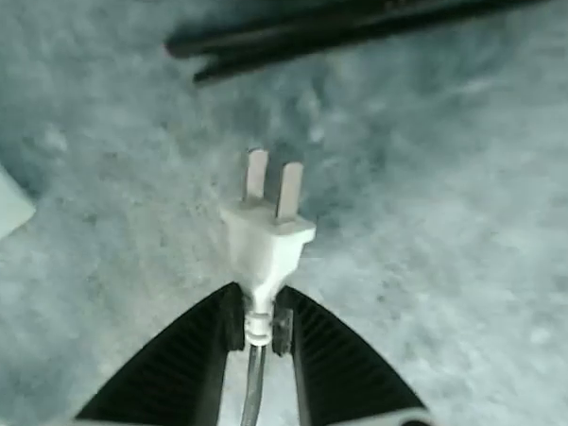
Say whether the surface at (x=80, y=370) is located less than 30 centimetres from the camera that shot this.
Yes.
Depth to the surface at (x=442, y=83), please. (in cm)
9.9 centimetres.
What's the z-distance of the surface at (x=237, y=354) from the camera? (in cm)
16.6 centimetres.
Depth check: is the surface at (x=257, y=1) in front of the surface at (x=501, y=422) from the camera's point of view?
Yes.
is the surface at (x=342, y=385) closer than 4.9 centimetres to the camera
No.
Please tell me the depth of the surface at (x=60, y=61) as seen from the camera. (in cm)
11.4 centimetres.
